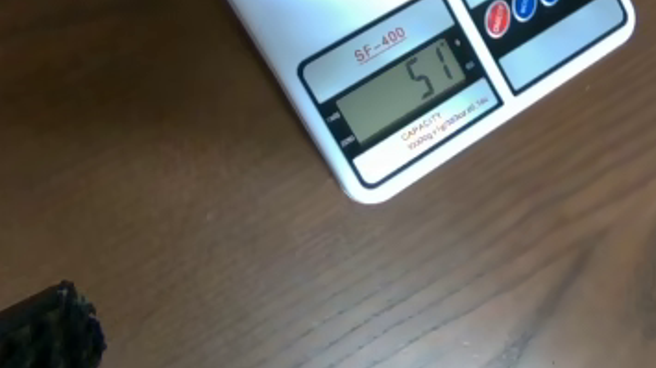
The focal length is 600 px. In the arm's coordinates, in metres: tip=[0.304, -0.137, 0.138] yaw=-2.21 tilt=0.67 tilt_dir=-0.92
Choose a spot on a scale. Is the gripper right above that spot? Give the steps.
Scale: at (427, 17)
Going straight down, the gripper lands at: (305, 269)
Error right in the picture ≈ 0.044 m
Error up in the picture ≈ 0.099 m
Picture right, in the arm's axes = (cos(yaw), sin(yaw)) = (cos(-2.21), sin(-2.21)) = (-0.597, -0.803)
Picture up, in the arm's axes = (-sin(yaw), cos(yaw)) = (0.803, -0.597)
Move = error right · picture right + error up · picture up = 0.044 · (-0.597, -0.803) + 0.099 · (0.803, -0.597) = (0.053, -0.094) m
New position = tip + move = (0.304, -0.137) + (0.053, -0.094) = (0.357, -0.231) m
Distance to move = √(0.053² + (-0.094)²) = 0.108 m
Lined up (within 0.02 m)? 0.108 ≥ 0.02, so no
